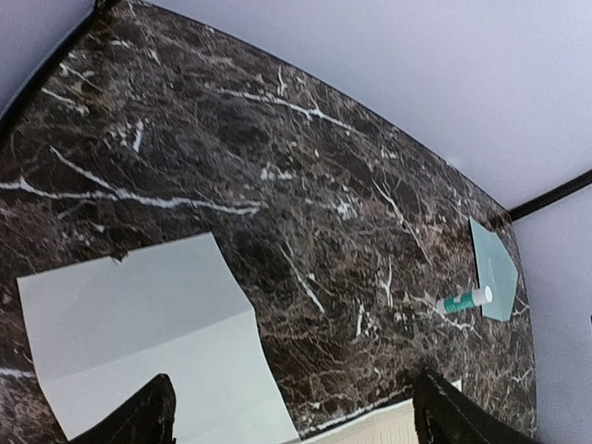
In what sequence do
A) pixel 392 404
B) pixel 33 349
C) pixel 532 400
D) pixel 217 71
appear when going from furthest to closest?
pixel 532 400, pixel 217 71, pixel 392 404, pixel 33 349

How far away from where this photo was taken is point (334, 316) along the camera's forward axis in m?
0.340

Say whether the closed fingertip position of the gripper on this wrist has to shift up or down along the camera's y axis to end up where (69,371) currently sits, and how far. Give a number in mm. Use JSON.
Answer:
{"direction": "down", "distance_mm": 60}

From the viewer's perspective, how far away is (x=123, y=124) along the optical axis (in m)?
0.291

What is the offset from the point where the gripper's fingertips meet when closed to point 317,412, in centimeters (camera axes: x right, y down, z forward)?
(2.7, 13.8, 19.1)

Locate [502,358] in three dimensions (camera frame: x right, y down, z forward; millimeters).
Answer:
(445, 280, 514)

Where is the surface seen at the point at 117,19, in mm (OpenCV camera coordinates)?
(-238, -282, 333)

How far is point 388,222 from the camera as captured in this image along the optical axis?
453mm

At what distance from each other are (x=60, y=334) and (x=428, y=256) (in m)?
0.497

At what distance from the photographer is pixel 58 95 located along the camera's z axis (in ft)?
0.849

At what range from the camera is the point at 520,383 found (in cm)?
53.0

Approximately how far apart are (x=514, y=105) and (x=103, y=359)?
78.3cm

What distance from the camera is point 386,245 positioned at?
43.1 centimetres

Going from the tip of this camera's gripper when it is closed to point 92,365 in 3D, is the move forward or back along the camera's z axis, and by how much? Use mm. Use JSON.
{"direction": "forward", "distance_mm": 105}

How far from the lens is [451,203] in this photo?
0.595 meters

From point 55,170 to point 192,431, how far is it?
0.260 metres

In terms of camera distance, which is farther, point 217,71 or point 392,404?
point 217,71

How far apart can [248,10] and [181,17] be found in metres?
0.106

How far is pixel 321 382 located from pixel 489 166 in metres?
0.699

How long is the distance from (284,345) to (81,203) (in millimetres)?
232

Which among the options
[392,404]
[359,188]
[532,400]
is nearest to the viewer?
[392,404]

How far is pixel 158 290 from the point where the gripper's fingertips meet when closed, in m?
0.194

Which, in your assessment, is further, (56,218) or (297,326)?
(297,326)

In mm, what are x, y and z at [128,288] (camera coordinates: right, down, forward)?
(-133, 54, 238)

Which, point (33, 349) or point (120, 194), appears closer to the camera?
point (33, 349)

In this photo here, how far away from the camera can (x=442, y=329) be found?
1.423 ft

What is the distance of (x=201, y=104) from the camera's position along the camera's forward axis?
35.4 centimetres
